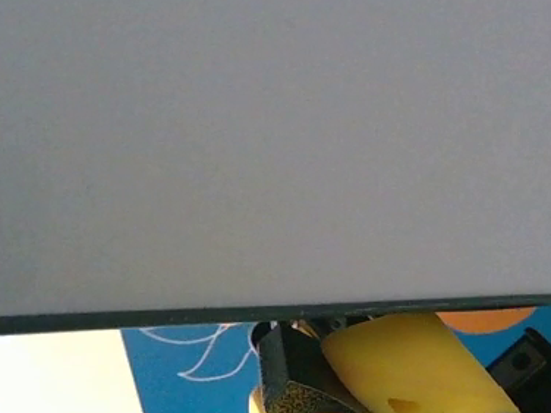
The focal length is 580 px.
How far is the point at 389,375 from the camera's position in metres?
0.115

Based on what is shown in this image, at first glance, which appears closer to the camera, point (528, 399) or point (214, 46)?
point (214, 46)

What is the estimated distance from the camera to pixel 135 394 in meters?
0.847

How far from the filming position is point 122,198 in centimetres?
10.1

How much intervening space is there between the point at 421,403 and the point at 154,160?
0.226ft

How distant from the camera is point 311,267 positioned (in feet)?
0.354

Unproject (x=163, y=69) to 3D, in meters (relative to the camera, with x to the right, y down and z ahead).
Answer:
(-0.019, -0.023, 0.101)

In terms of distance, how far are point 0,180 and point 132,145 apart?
0.022 meters

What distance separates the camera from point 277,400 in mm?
112

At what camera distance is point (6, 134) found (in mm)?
101

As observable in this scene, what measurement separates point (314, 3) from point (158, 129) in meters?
0.036

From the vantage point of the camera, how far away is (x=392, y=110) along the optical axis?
112 mm

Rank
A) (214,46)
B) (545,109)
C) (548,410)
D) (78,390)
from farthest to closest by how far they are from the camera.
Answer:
1. (78,390)
2. (548,410)
3. (545,109)
4. (214,46)

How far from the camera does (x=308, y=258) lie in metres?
0.107

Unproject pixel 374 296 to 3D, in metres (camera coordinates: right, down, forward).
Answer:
(0.020, 0.018, 0.113)

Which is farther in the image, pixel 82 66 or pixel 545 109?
pixel 545 109

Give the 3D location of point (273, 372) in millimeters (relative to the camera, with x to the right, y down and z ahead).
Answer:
(0, 34, 116)

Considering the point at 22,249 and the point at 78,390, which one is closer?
the point at 22,249

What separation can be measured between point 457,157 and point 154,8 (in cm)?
6.5

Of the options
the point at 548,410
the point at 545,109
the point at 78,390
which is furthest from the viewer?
the point at 78,390

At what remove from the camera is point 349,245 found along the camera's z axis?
11.0 centimetres

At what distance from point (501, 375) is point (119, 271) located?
0.439 feet
